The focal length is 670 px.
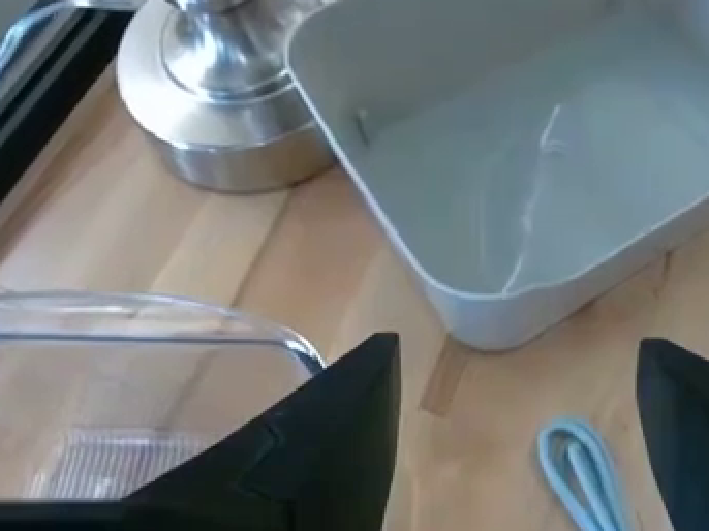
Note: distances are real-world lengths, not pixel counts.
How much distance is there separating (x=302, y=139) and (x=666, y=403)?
0.239m

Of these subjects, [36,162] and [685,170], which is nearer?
[685,170]

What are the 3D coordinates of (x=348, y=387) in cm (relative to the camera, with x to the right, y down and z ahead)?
(-0.1, 1.6, 8.7)

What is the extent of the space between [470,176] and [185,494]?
25.7 cm

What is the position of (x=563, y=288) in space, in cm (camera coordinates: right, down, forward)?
(7.0, 0.8, 21.7)

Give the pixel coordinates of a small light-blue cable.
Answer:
(596, 498)

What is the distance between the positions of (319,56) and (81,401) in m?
0.173

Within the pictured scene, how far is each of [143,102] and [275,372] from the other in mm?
136

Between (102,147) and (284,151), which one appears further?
(102,147)

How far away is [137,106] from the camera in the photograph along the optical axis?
0.316m

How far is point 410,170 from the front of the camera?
31.0 centimetres

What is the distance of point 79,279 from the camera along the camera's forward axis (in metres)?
0.324

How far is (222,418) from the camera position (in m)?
0.282

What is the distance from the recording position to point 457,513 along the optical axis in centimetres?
24.7

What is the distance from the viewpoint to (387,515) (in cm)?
25.3

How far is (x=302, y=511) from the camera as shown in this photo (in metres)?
0.065

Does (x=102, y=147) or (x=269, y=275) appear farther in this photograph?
(x=102, y=147)

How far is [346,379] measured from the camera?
0.090 m
